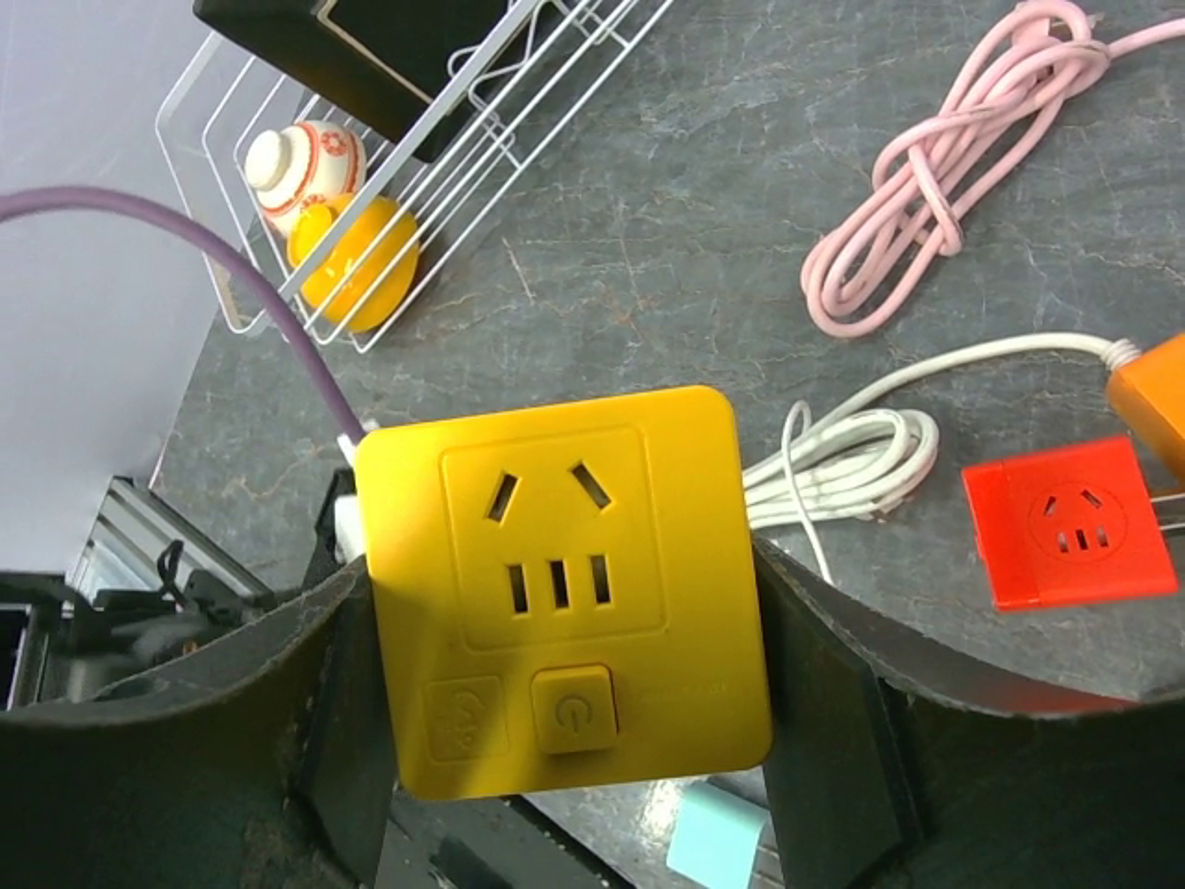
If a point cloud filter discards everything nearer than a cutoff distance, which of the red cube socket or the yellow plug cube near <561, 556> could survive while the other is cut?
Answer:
The red cube socket.
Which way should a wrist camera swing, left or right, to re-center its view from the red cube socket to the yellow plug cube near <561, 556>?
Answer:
Left.
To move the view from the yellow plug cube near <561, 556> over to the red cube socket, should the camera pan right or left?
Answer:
Right.
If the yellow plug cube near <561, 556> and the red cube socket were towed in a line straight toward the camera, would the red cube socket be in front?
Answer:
No.
